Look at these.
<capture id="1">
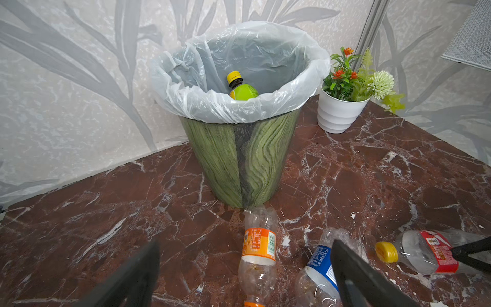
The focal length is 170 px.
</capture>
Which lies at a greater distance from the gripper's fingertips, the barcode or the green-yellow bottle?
green-yellow bottle
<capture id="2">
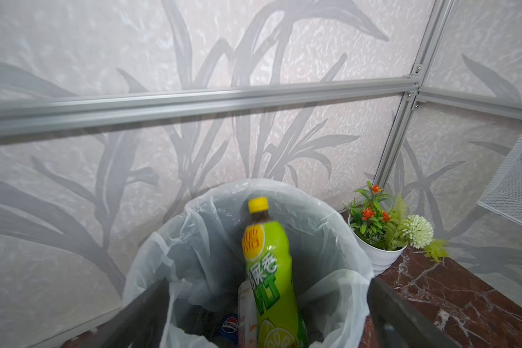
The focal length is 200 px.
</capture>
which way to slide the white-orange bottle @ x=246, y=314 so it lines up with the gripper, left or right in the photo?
right
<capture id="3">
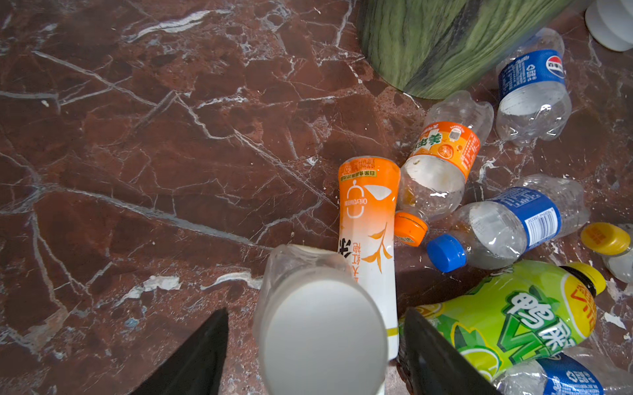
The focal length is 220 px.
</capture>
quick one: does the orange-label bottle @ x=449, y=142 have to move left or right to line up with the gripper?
left
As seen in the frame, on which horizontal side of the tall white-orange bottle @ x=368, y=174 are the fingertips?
left
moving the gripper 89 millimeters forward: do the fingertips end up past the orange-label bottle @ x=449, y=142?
no
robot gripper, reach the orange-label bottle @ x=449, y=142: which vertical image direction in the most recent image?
up
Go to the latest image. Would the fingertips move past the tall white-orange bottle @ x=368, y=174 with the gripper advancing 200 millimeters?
yes
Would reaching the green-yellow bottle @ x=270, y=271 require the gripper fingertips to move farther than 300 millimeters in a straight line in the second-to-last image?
no
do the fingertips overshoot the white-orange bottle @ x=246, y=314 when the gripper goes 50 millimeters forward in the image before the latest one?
no
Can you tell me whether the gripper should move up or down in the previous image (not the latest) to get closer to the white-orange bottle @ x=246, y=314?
down
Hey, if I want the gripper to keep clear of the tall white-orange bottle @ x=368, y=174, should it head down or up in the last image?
down
